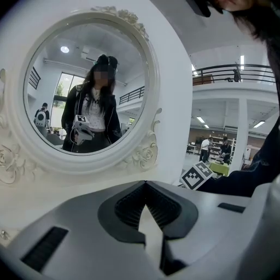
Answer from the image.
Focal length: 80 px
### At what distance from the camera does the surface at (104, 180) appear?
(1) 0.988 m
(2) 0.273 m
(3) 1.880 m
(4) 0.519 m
(2)

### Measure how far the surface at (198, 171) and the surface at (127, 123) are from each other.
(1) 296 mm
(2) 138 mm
(1)

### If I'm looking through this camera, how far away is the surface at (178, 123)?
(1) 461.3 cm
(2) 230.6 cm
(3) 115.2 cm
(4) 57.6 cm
(4)

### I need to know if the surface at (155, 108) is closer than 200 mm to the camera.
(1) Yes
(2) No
(2)

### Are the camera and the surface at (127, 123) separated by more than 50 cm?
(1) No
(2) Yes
(1)

